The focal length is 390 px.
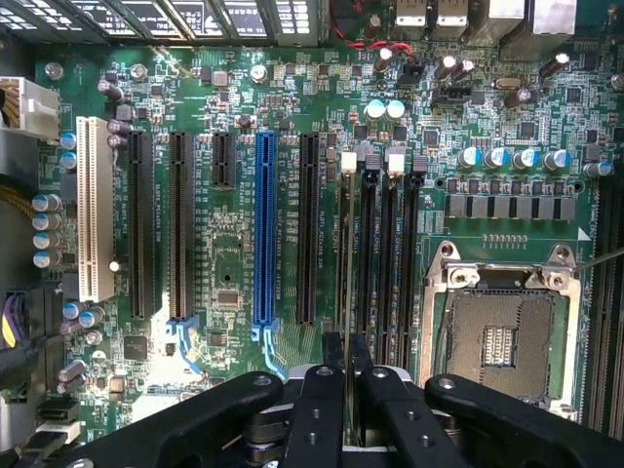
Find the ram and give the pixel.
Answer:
(348, 293)

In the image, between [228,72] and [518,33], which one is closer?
[518,33]

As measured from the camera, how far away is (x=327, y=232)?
186 mm

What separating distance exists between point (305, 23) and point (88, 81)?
108 millimetres

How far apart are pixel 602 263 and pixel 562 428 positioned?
13.4 cm

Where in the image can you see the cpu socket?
(501,341)

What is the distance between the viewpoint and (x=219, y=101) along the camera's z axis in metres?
0.183

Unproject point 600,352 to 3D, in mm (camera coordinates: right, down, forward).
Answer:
(141, 56, 185)

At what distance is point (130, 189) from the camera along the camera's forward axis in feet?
0.585

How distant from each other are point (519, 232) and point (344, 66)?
11.5 cm

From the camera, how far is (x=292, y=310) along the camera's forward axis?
0.189 metres

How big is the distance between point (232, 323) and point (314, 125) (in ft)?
0.343

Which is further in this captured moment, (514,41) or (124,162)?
(124,162)

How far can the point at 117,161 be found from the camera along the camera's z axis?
0.602 feet

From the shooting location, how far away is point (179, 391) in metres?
0.193

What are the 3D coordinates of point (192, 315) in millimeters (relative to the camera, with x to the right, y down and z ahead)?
(-58, 38, 188)

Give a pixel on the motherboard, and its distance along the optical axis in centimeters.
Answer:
(235, 253), 18.8 centimeters

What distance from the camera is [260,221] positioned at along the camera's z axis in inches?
7.11

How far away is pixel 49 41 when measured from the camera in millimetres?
180
